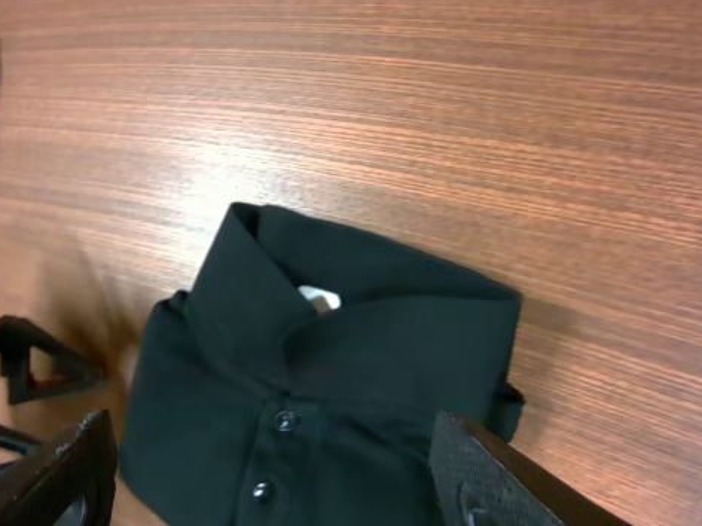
Operator: Robot, how far forward along the approach axis is the cloth near [292, 394] from your fingertips (cm)? A rough figure will do. Number only.
Robot: 13
